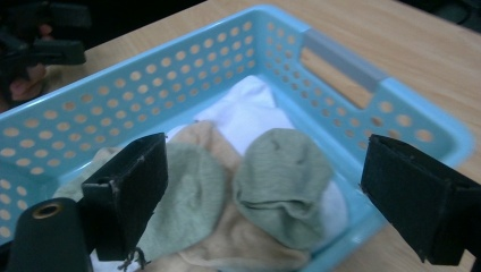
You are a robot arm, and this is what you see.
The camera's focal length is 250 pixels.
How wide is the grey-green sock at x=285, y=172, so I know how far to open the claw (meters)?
0.069 m
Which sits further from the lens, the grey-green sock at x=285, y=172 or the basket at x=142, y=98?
the basket
